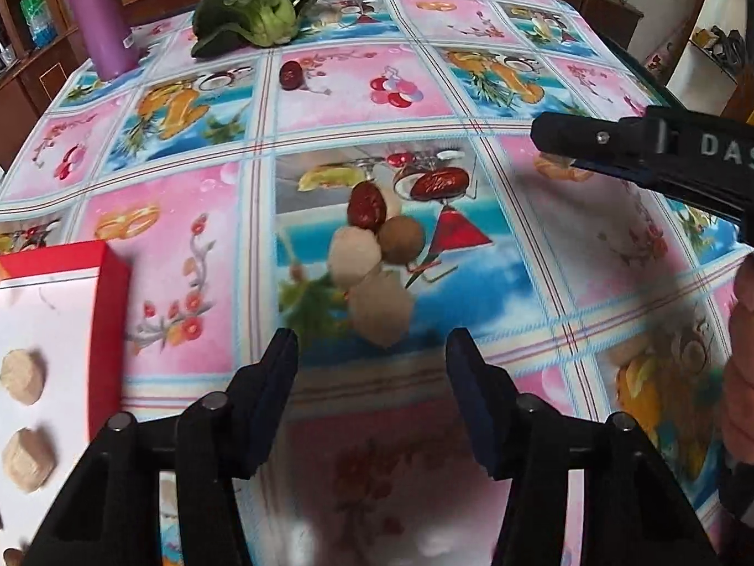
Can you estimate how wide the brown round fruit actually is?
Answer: roughly 0.8 inches
